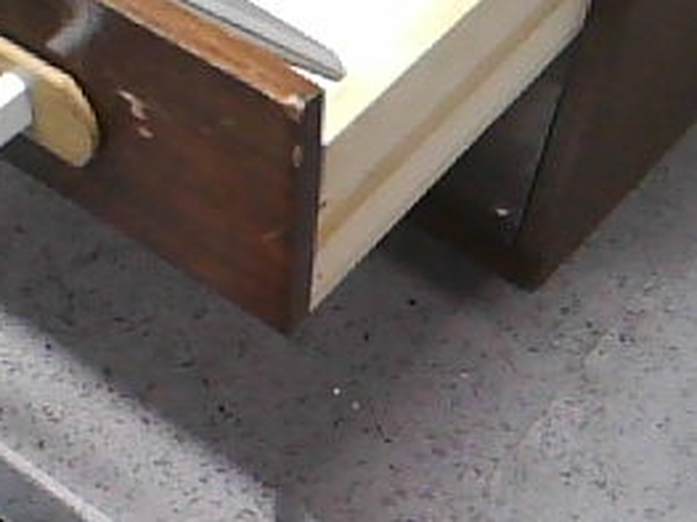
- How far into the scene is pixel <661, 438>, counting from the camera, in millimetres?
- 446 mm
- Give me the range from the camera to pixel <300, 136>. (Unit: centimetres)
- 26.8 cm
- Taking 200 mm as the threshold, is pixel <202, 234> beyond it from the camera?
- Yep
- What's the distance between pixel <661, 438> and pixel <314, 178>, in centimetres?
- 21.2 cm
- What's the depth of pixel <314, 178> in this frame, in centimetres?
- 28.4 cm
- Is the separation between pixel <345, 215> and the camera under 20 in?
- Yep
